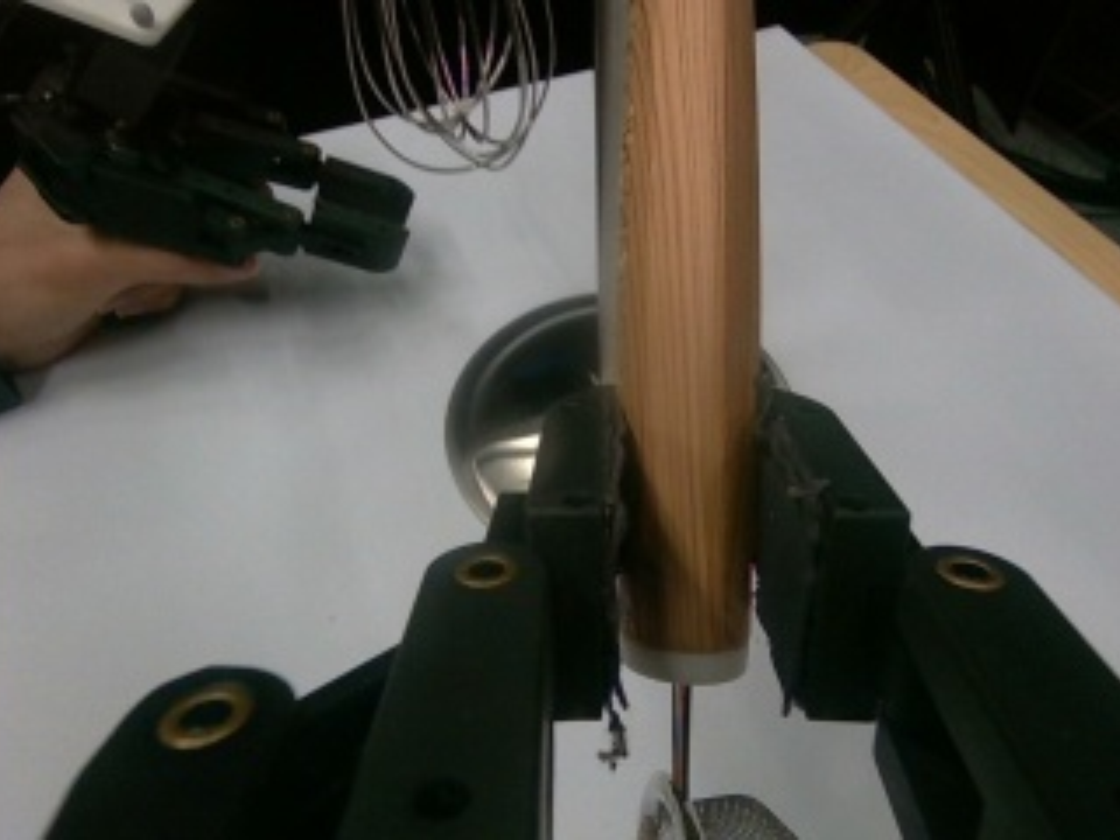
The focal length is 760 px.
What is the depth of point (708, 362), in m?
0.097
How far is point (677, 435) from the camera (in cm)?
9.7
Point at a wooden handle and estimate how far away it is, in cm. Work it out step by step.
Location: (687, 201)
Endpoints: (617, 341), (757, 341)
Size in pixels = 757 − 617 = 140 px
Actual size ≈ 1.9 cm
Depth = focal length × actual size ÷ size in pixels = 760 × 1.9 ÷ 140 = 10.3 cm
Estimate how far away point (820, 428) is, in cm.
9.4
